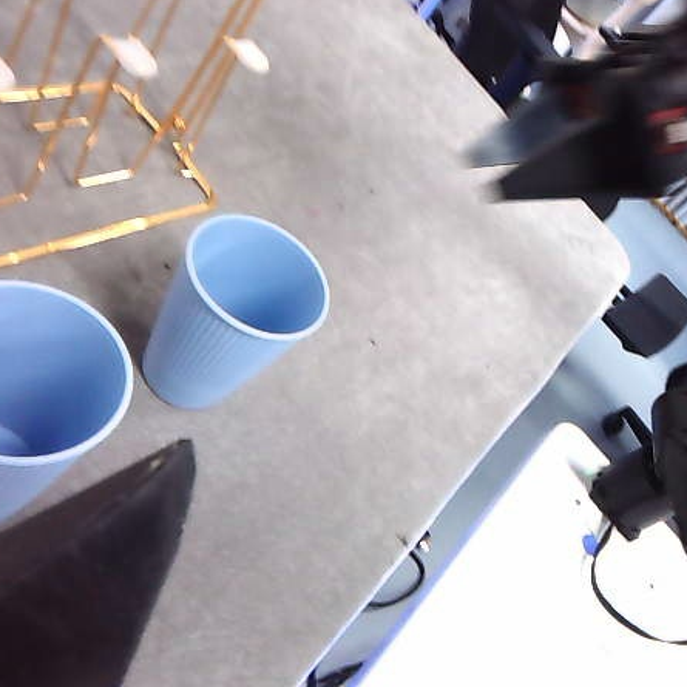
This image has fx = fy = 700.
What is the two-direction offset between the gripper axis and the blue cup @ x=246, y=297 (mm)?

left: 118, down: 73

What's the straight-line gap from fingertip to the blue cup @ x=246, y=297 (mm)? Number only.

338

